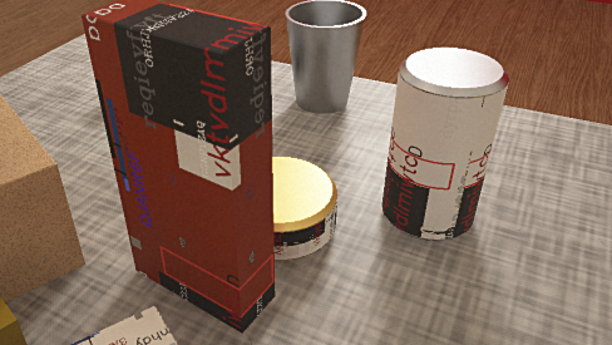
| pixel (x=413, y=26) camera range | 2737 millimetres |
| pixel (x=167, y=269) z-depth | 349 millimetres |
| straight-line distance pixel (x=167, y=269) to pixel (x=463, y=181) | 200 millimetres |
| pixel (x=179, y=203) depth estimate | 304 millimetres |
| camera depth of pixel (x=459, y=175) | 373 millimetres |
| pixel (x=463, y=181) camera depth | 377 millimetres |
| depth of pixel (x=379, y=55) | 2465 millimetres |
